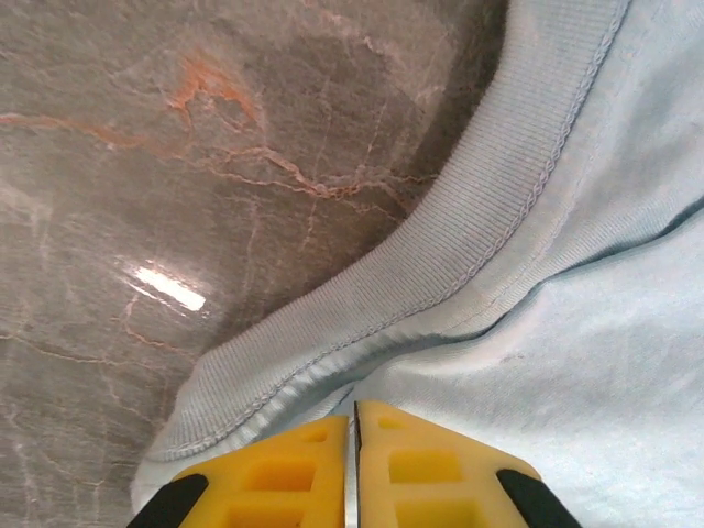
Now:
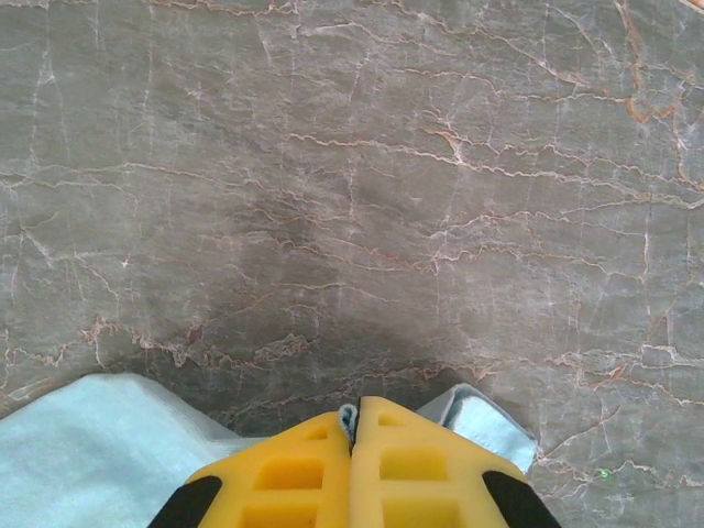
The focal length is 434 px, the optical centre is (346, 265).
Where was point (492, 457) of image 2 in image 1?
on the gripper
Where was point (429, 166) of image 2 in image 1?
out of view
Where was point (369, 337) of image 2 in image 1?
out of view
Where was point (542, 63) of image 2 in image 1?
out of view
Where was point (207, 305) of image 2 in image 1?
out of view
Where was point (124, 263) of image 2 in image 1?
out of view
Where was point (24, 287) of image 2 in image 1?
out of view
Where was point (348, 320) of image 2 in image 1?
out of view
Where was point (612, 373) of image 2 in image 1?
out of view
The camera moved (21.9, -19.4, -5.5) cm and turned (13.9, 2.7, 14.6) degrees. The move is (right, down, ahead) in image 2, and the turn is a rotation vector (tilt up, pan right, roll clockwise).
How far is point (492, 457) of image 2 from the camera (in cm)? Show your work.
Same point in image 1: it moves with the camera, so can't triangulate
Estimated depth ≈ 6.8 cm
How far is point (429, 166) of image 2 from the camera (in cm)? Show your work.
Same point in image 1: out of view, so can't triangulate
Estimated depth ≈ 17.6 cm
